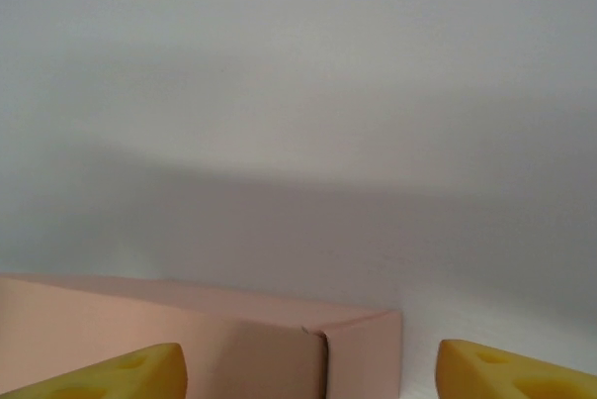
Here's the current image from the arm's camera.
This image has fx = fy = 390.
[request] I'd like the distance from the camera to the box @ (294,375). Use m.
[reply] Measured from the camera, the box is 0.094 metres away.
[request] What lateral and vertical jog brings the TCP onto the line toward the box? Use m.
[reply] Aiming the tool tip at the box without moving forward requires 0.004 metres to the left and 0.004 metres down.
